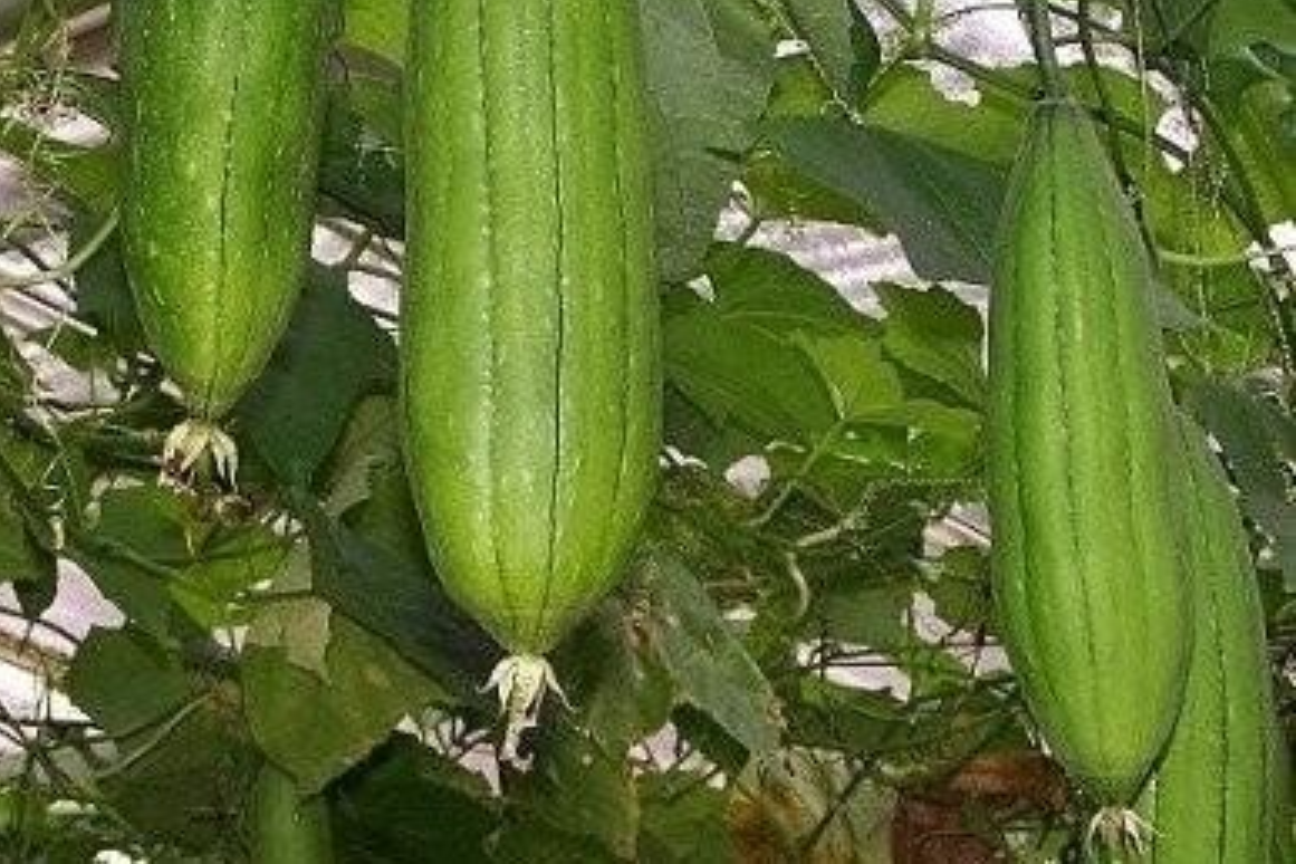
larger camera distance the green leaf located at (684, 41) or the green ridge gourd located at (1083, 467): the green leaf
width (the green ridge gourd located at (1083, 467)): 7 centimetres
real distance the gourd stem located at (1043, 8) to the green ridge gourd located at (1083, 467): 20 centimetres
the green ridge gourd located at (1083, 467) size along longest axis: 25 centimetres
